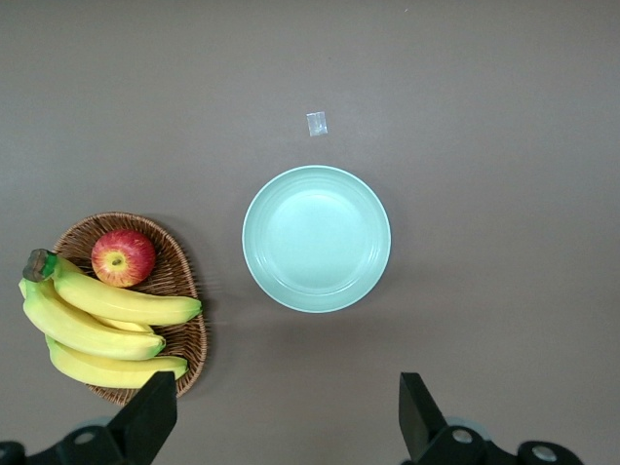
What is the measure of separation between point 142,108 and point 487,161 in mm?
471

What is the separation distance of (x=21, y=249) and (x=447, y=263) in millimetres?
613

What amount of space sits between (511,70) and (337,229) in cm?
30.4

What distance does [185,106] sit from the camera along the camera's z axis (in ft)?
1.686

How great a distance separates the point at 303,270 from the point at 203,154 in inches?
8.30

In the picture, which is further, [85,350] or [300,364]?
[300,364]

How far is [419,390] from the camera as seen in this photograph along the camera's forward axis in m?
0.131

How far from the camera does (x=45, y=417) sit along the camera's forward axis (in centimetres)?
58.3

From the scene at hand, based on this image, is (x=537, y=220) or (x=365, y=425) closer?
(x=537, y=220)

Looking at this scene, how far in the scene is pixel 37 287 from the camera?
446 mm

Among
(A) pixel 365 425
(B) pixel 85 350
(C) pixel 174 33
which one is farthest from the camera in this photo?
(A) pixel 365 425

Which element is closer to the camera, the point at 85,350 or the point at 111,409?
the point at 85,350

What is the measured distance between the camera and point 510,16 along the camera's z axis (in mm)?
477

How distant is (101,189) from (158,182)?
83 mm

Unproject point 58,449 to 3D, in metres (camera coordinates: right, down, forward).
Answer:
(-0.066, 0.057, 0.098)

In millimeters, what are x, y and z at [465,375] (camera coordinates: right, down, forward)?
(224, 207, 537)

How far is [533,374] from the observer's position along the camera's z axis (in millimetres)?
531

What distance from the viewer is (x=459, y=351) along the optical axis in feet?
1.747

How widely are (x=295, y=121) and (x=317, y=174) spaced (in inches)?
3.06

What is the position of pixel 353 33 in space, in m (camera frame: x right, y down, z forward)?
(0.056, -0.258, 0.491)

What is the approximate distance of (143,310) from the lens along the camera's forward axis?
1.577 feet

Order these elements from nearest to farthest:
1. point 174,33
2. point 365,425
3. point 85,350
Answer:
1. point 85,350
2. point 174,33
3. point 365,425

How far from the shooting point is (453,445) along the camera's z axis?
3.90 inches
